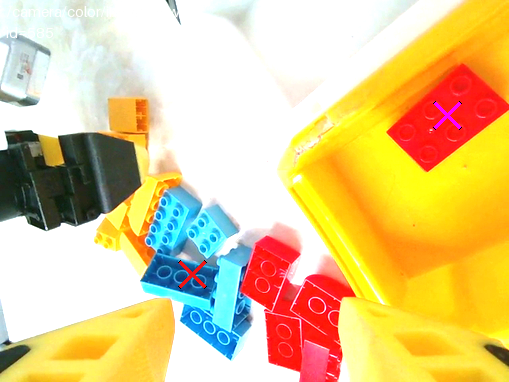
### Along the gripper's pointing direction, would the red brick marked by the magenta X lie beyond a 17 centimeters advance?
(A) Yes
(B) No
B

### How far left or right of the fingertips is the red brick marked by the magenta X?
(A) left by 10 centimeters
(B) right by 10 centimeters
B

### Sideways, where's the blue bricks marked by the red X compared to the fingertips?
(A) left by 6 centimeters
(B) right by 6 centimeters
A

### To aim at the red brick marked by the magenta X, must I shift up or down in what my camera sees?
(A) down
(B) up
B

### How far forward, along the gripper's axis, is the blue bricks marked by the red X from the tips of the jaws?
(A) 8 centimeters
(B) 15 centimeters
B

